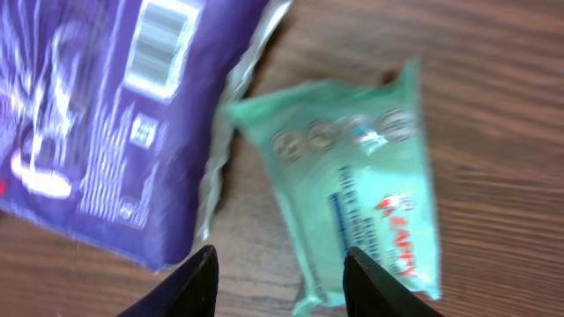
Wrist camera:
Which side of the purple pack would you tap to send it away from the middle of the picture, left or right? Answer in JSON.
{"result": "right"}
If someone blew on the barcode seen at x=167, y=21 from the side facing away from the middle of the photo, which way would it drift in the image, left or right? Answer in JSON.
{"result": "right"}
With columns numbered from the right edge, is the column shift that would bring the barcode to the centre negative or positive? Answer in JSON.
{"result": "negative"}
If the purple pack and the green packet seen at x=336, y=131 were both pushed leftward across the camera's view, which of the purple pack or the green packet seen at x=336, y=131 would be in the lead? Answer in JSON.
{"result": "the purple pack"}
